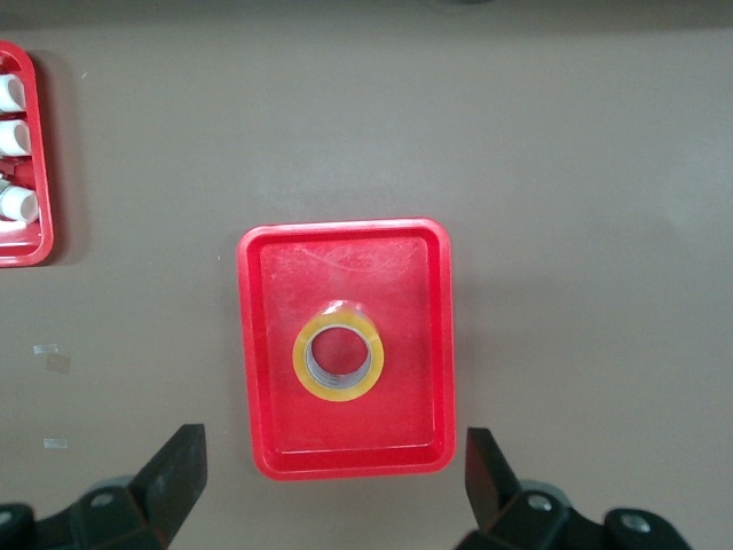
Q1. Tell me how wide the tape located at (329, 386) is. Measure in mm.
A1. 115

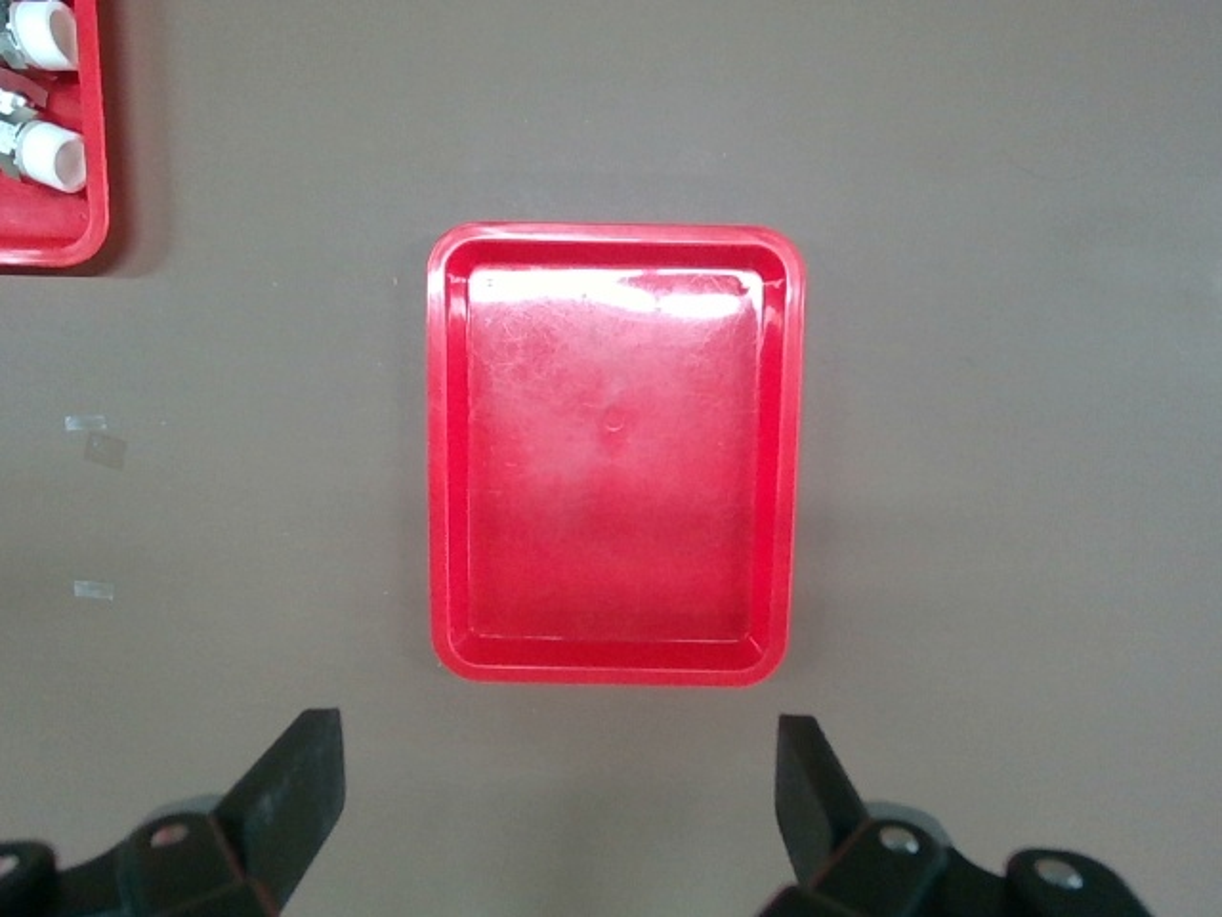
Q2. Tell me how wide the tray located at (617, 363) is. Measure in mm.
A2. 260

